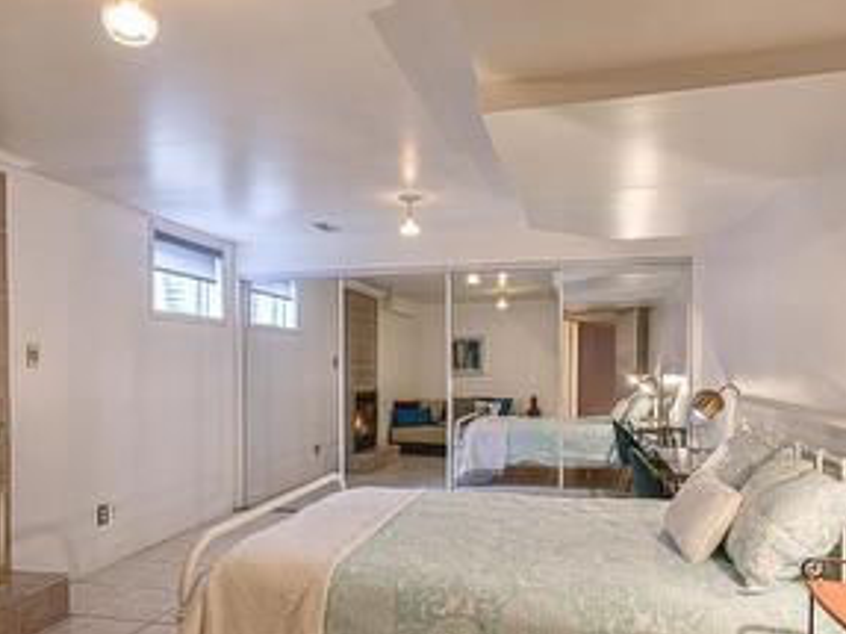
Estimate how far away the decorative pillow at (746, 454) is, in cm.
268.9
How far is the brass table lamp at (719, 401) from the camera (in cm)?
367.0
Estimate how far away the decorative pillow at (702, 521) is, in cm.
228.1
